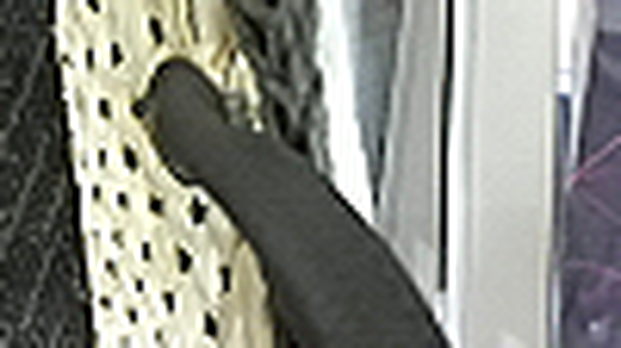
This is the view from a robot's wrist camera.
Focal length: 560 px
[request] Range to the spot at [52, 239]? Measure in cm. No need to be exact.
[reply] approx. 23 cm
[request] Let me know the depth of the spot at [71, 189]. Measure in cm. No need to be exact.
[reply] approx. 23 cm
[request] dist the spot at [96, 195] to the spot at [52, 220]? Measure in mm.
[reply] approx. 33 mm
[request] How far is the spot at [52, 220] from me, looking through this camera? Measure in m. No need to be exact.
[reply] approx. 0.23 m
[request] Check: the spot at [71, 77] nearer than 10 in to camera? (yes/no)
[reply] yes
